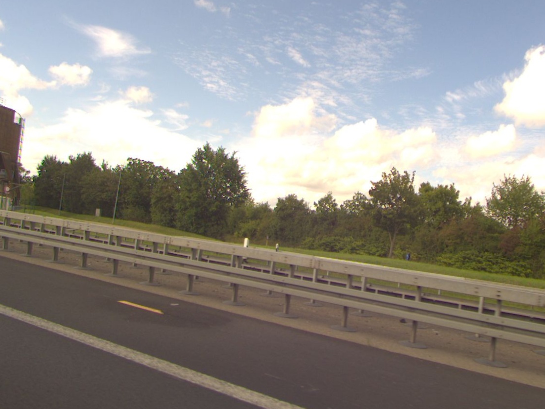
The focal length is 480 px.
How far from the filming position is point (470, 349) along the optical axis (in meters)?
8.08

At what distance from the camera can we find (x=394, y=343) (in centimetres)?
794

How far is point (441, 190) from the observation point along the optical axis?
60.1 meters

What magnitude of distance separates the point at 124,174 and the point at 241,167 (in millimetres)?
22881

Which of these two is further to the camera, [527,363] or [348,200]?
[348,200]

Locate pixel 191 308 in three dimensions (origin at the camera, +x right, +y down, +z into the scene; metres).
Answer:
(-1.48, 1.85, 9.02)

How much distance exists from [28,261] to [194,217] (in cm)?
5002

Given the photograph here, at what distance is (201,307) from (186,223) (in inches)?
2265

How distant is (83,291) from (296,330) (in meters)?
4.38

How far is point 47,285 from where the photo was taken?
32.5ft

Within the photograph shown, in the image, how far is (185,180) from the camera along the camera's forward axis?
6499cm

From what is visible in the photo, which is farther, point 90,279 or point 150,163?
point 150,163

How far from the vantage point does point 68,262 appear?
1471cm

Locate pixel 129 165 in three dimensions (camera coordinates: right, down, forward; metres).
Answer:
(-22.39, -5.81, 79.76)

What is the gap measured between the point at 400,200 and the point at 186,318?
110 ft

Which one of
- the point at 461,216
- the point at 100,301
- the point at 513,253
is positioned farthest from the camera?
the point at 461,216

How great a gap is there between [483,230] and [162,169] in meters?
49.2

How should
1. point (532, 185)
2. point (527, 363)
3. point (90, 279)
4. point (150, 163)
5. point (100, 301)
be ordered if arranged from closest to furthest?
point (527, 363)
point (100, 301)
point (90, 279)
point (532, 185)
point (150, 163)

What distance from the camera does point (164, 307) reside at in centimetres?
886

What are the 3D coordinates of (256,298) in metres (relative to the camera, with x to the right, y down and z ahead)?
(-0.37, 2.22, 11.88)

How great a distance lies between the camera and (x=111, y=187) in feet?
268

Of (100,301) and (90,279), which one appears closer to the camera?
(100,301)

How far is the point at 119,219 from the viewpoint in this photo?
80130mm
